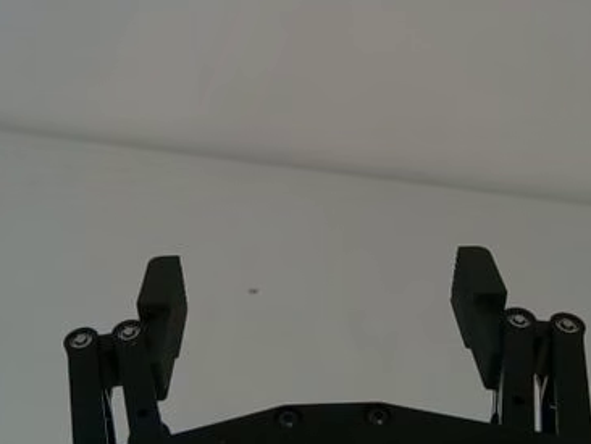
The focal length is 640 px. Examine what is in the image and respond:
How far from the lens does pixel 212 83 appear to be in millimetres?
479

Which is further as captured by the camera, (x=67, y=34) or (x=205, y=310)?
(x=67, y=34)

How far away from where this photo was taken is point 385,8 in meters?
0.41

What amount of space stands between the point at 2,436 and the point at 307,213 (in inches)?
8.92

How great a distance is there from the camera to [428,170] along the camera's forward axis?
46.1cm

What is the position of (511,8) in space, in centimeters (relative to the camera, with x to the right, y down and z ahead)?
(13.2, -13.1, 38.2)

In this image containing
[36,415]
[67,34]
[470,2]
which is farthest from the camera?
[67,34]

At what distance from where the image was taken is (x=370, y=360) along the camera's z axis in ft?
1.02

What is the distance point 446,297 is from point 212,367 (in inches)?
5.21

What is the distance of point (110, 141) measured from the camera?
54.2cm

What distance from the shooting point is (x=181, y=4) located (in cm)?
45.1

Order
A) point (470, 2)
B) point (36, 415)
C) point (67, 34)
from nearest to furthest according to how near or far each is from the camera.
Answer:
point (36, 415) < point (470, 2) < point (67, 34)

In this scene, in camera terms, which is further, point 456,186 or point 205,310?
point 456,186

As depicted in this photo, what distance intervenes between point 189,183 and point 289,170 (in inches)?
3.00

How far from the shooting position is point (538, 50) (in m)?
0.39

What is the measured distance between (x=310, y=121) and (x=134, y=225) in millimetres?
148

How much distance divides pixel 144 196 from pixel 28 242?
86 millimetres

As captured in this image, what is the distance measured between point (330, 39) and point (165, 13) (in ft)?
0.41

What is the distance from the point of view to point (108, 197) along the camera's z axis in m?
0.45

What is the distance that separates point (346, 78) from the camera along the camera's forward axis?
1.449ft

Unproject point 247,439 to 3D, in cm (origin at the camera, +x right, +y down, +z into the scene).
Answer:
(-0.8, 3.8, 11.3)

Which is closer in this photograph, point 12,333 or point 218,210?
point 12,333

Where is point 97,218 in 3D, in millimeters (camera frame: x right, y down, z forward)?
(-134, -2, 430)
